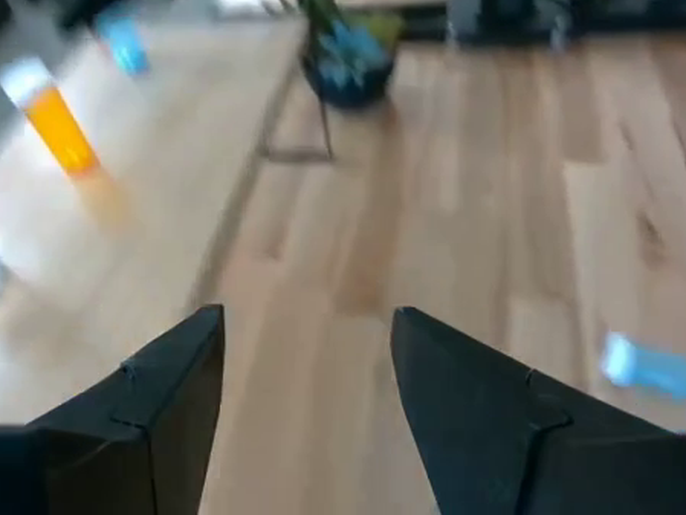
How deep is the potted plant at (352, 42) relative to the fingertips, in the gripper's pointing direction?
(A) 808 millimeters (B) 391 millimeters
(B)
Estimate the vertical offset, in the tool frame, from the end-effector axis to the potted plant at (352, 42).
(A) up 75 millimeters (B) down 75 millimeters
(A)
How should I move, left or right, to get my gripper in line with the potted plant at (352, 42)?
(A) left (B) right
(B)
